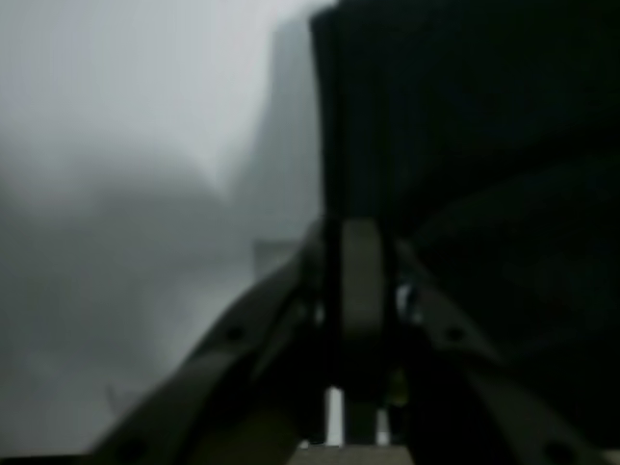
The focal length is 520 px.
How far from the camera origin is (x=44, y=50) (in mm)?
208

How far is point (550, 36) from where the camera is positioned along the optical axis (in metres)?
0.170

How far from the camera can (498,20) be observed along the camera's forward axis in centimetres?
17.2

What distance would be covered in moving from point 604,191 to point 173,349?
0.601 feet

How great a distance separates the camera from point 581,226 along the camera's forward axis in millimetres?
176

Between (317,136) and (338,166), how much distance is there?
0.013 meters

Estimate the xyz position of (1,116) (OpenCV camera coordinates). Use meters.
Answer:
(-0.122, -0.046, 0.220)

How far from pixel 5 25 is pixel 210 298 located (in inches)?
5.06

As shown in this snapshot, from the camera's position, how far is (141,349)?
0.773ft

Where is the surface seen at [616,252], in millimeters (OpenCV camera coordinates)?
(106, 7, 173)

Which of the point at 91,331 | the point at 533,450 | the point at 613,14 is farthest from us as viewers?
the point at 91,331

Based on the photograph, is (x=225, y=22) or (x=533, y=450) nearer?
(x=533, y=450)

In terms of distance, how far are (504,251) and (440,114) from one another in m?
0.052

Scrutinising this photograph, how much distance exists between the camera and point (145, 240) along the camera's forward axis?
0.218 metres

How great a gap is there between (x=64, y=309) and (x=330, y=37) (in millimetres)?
165

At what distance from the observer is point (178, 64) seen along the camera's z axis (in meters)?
0.195

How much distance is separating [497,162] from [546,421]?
13.4cm

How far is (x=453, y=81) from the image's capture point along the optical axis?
178 millimetres

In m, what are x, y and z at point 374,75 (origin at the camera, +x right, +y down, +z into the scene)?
(0.023, -0.053, 0.180)

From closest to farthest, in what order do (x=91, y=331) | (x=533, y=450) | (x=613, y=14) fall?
(x=533, y=450)
(x=613, y=14)
(x=91, y=331)

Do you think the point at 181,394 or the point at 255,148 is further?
the point at 255,148

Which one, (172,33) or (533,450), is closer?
(533,450)

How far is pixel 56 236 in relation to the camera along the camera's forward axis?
230mm
